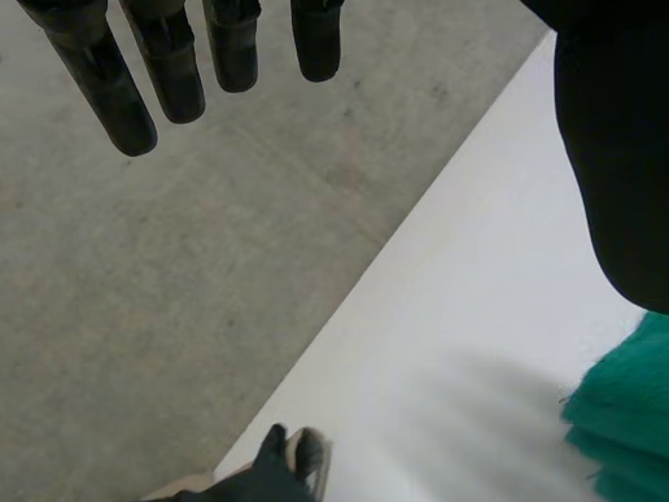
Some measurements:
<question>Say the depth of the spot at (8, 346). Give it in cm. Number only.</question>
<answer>57.1</answer>
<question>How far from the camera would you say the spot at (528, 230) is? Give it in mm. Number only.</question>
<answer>411</answer>
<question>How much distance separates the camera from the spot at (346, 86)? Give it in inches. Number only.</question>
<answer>26.5</answer>
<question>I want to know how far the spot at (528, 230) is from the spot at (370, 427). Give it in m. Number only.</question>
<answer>0.202</answer>
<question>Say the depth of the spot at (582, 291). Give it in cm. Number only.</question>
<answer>31.2</answer>
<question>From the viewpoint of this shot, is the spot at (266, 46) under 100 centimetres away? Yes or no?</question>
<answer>yes</answer>
